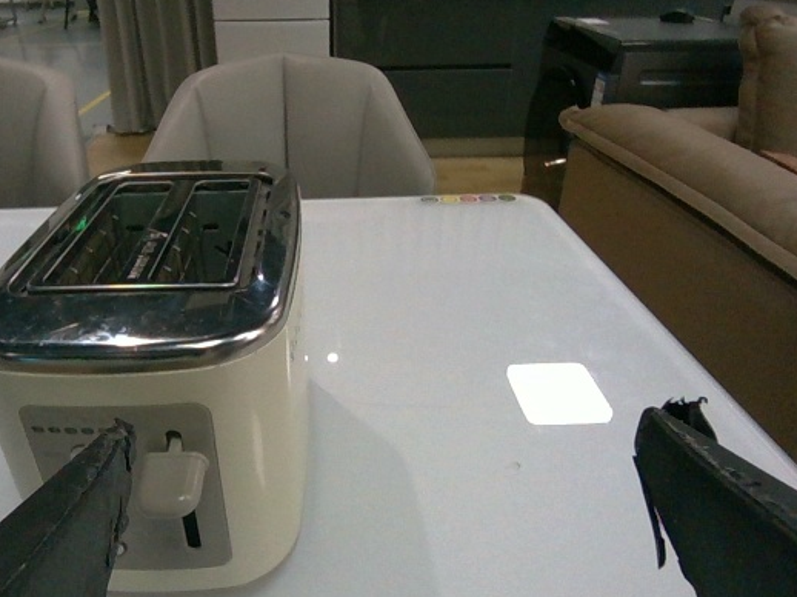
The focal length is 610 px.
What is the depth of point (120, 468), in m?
0.10
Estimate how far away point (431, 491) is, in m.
0.42
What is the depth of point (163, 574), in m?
0.31
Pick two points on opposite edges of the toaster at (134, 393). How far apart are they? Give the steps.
Physical size ≈ 27.2 cm
Endpoints: (128, 168), (141, 591)
Size in the image = √((141 - 128)² + (591 - 168)²) = 423 px
